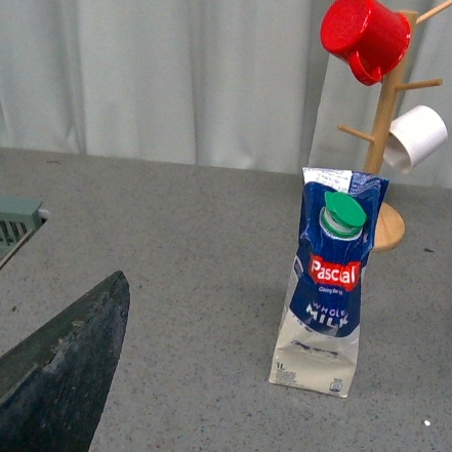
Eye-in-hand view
Query: How far is the glossy red cup in front of your fingers, counting only the gripper's forward direction? Use centimeters.
Result: 34.9 centimetres
Query: In the wrist camera's image, what's the vertical gap between the glossy red cup and the gripper's pointing direction? Use centimeters.
Result: Up by 1.9 centimetres
Query: How much lateral travel brings the tool tip in line with the glossy red cup? Use centimeters.
Result: Right by 9.6 centimetres
